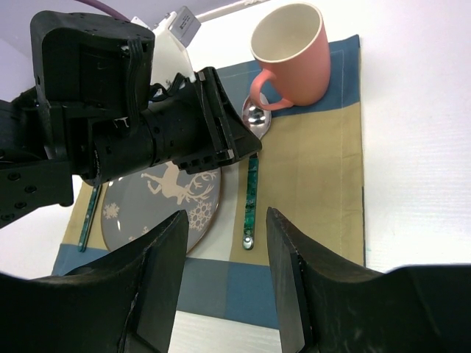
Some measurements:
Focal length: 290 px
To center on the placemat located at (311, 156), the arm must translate right.
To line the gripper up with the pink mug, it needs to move 7.0 cm right.
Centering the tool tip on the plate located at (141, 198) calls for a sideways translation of 13.8 cm left.
